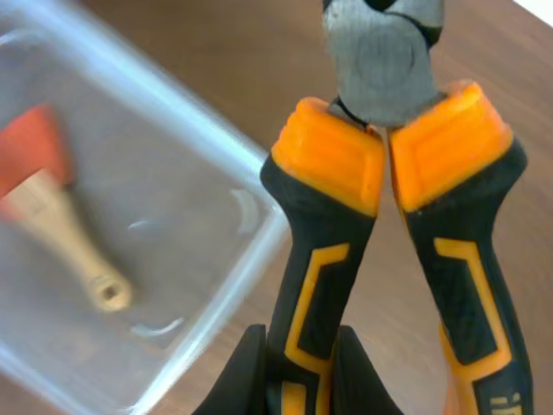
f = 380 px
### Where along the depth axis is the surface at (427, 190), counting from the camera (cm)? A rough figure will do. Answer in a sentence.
Its depth is about 7 cm.

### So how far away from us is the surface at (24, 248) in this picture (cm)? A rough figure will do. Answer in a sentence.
It's about 32 cm away.

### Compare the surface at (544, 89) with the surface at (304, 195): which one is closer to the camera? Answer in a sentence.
The nearer one is the surface at (304, 195).

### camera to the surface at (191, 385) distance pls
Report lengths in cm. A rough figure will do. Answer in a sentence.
Its depth is about 32 cm.

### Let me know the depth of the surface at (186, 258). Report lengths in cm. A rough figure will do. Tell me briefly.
Estimated at 33 cm.

